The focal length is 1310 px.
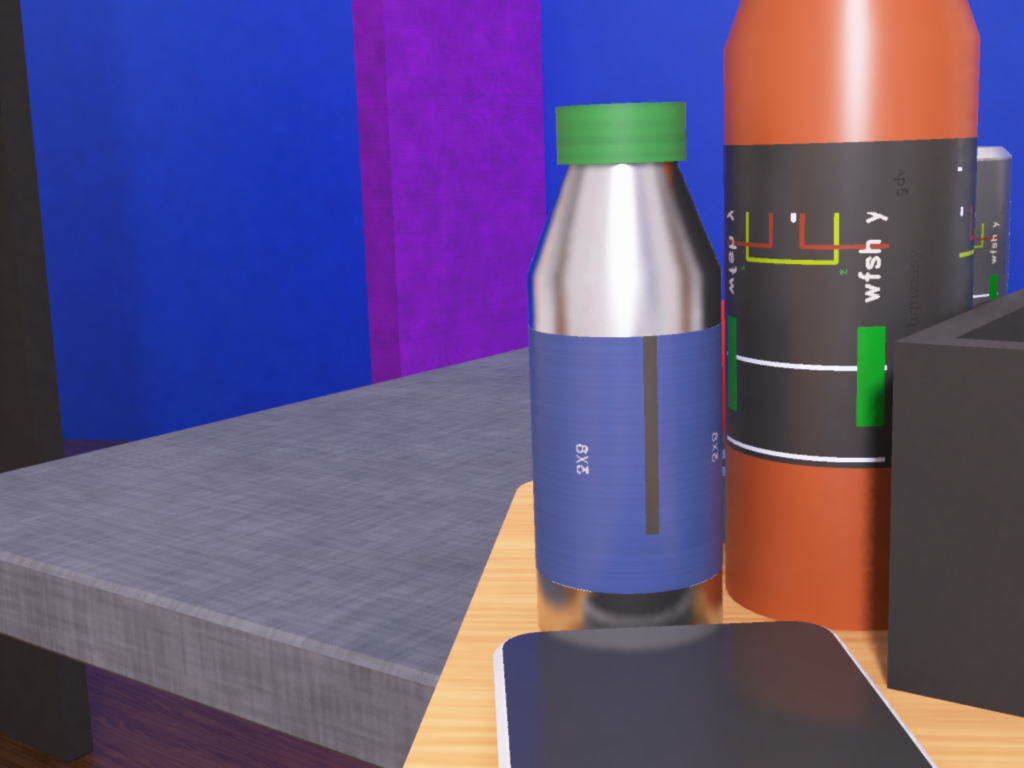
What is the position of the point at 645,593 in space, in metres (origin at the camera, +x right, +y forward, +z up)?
(0.031, 0.300, -0.048)

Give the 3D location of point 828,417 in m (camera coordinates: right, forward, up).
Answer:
(0.074, 0.306, -0.008)

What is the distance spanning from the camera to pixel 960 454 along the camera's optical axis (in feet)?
0.863

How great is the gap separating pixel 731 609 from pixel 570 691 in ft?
0.259

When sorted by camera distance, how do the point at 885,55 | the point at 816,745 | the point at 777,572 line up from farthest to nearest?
the point at 777,572 > the point at 885,55 > the point at 816,745

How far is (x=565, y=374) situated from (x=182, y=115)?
10.523 feet

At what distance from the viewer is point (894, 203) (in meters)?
0.295

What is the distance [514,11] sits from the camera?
9.206 ft

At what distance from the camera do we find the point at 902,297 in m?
0.299

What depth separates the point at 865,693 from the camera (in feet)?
0.850

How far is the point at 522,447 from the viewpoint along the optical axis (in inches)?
20.44

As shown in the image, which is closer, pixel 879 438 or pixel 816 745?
pixel 816 745

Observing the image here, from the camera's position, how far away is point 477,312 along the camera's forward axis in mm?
2792

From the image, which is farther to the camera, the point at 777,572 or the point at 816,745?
the point at 777,572

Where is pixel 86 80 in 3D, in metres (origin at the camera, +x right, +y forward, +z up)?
(-1.085, 3.346, 0.774)

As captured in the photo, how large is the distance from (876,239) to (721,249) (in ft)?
9.439

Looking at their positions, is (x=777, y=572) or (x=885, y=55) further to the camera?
(x=777, y=572)

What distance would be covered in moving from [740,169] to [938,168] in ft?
0.148

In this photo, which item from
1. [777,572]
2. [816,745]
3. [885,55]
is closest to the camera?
[816,745]

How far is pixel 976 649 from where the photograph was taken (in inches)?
10.55

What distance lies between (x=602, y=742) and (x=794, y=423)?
4.00 inches

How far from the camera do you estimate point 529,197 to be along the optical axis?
290.4 cm

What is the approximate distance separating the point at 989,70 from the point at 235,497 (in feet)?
9.335
